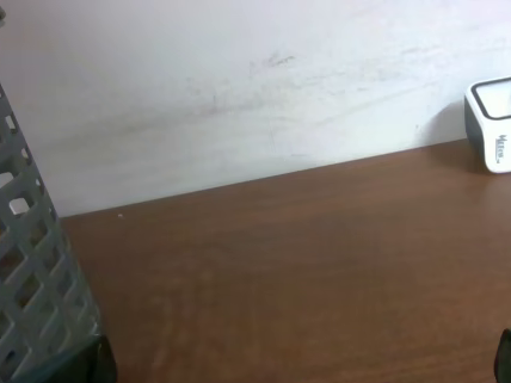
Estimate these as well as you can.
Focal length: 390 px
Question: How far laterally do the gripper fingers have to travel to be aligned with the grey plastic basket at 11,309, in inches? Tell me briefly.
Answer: Approximately 7.0 inches left.

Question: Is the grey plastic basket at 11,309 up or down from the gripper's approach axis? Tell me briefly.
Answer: Shift down.

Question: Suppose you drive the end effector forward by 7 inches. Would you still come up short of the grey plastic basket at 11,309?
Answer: nope

